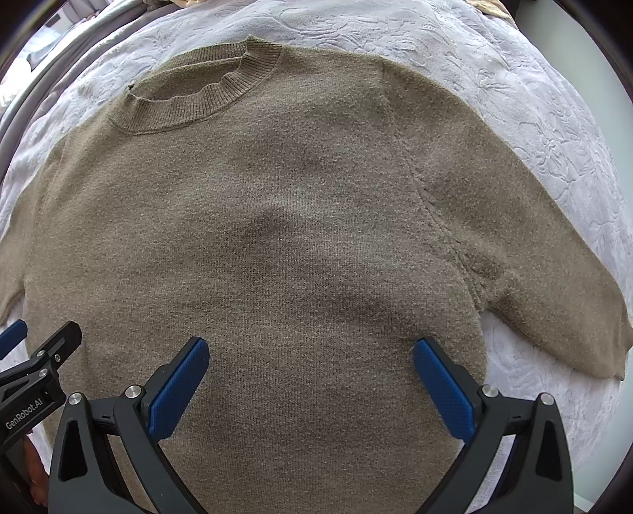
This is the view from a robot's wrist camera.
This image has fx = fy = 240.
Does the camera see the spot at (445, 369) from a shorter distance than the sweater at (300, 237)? yep
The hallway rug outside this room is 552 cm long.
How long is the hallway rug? 552 cm
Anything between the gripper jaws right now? The jaws are open and don't appear to be gripping anything.
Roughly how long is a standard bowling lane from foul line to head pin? It's about 18.3 metres, or 60 feet.
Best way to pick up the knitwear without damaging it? Pinch gently, avoid stretching the knit.
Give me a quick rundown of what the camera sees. A brown knit sweater is spread out on a white quilted cover, with its neckline toward the upper left and one sleeve reaching to the right. Black gripper jaws with blue pads come in from the bottom, and part of another black and blue gripper shows at the left edge. A bit of someone's hand is visible at the lower left.
